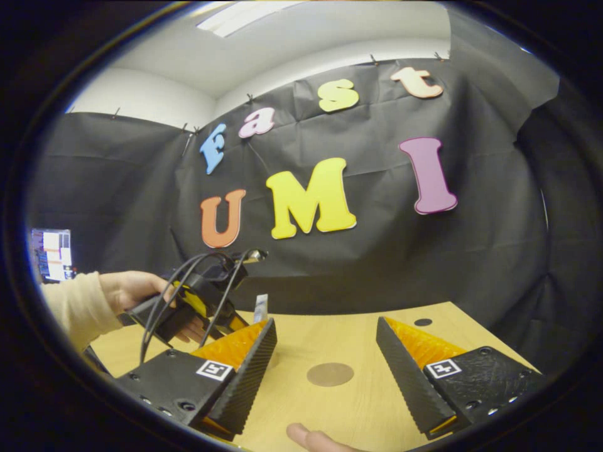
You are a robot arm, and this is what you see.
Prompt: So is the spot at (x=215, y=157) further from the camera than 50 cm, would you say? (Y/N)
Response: Y

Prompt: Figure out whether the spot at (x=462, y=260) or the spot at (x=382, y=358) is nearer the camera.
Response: The spot at (x=382, y=358).

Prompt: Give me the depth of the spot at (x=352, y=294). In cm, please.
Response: Roughly 67.3 cm from the viewpoint.

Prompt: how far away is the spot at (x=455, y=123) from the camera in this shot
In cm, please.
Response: 48.4 cm, roughly.

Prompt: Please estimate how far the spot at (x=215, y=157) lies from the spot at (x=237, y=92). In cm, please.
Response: My estimate is 152.2 cm.

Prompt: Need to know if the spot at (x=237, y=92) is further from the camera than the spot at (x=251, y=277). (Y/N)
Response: Y

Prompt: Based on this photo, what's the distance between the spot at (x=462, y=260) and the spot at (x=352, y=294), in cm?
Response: I get 41.6 cm.

